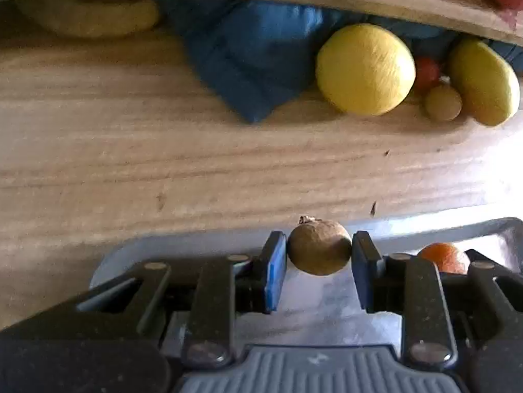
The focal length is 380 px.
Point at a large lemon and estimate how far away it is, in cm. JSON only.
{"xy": [365, 67], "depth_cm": 21.0}
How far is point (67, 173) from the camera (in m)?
0.169
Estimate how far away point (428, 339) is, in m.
0.062
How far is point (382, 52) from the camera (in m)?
0.212
